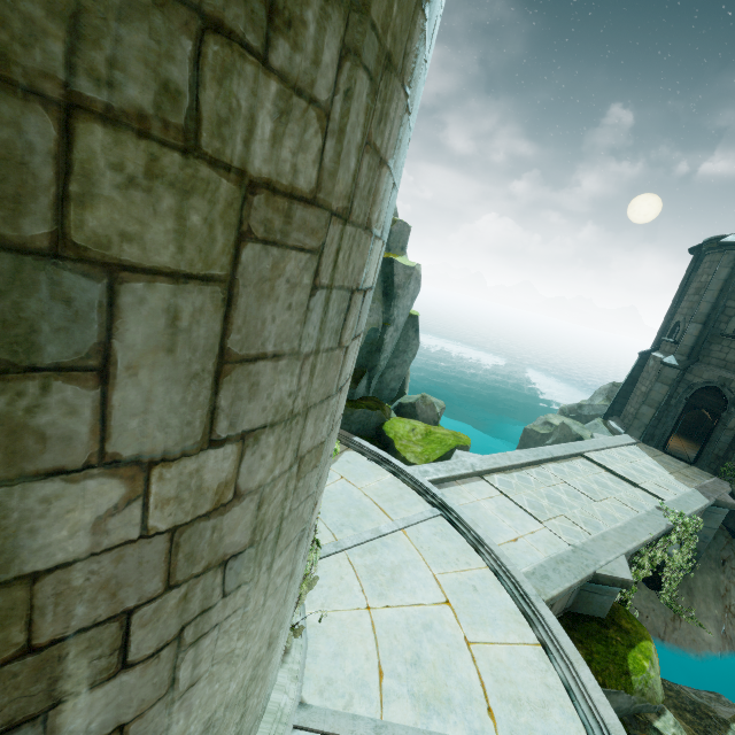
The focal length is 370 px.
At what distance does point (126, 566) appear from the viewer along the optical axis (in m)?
1.57

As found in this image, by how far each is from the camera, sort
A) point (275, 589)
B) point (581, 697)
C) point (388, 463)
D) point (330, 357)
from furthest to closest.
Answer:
point (388, 463) > point (581, 697) > point (275, 589) > point (330, 357)

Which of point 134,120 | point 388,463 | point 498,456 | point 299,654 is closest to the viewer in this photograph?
point 134,120

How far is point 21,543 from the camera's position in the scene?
1270mm

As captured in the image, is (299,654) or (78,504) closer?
(78,504)

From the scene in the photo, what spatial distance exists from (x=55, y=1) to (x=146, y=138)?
304 millimetres

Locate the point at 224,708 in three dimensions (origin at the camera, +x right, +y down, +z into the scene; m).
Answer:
(-1.03, 2.45, 2.64)

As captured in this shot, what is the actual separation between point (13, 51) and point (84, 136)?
7.5 inches

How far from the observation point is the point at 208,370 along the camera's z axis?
1.52 metres

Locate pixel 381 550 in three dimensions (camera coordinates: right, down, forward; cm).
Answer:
(27, 341, 684)

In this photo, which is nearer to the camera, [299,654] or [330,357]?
[330,357]

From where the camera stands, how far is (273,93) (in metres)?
1.33

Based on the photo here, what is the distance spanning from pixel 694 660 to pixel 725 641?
1.87 m

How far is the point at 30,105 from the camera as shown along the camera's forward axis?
3.03 ft

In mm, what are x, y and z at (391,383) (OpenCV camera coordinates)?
(982, 647, 15328)

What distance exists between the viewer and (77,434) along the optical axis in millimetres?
1256

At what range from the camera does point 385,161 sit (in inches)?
84.6

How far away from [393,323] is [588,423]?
52.1 feet

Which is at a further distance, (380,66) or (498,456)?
(498,456)

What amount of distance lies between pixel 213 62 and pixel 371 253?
1.41 meters

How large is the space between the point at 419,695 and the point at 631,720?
5.32 meters

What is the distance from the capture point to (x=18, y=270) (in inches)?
39.9

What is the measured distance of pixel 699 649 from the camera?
1286cm
